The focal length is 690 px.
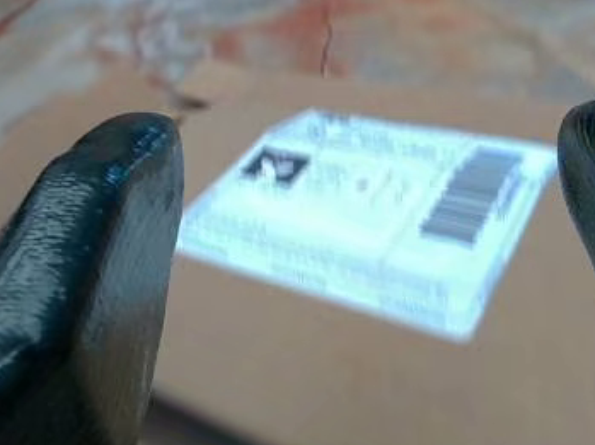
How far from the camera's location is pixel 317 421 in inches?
5.95

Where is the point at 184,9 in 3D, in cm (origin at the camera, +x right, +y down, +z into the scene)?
(-7.0, -13.3, 42.1)

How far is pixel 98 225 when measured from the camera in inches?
2.57

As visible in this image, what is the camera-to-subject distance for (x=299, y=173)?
0.759 ft

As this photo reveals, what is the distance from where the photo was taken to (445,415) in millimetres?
147

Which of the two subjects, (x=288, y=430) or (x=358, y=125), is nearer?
(x=288, y=430)

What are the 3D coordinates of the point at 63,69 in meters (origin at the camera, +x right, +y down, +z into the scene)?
(-0.132, -0.087, 0.383)

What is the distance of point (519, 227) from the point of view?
191 mm

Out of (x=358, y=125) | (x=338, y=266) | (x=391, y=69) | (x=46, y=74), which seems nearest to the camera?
(x=338, y=266)

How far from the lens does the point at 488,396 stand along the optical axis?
0.489 feet

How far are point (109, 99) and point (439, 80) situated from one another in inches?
5.72

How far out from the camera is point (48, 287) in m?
0.059

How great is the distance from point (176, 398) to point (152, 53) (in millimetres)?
255

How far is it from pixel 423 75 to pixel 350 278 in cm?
13.8

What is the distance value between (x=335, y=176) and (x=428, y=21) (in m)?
0.147

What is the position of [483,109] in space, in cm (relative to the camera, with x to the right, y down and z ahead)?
(6.9, -4.2, 25.6)

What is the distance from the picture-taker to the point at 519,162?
21.5 cm

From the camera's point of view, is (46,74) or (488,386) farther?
(46,74)

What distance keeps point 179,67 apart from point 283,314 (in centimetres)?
20.9

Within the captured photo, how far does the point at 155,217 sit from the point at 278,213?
0.130 metres

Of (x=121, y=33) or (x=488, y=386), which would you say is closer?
(x=488, y=386)

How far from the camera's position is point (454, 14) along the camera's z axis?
1.100 feet

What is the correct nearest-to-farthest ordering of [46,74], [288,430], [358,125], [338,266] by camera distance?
[288,430], [338,266], [358,125], [46,74]
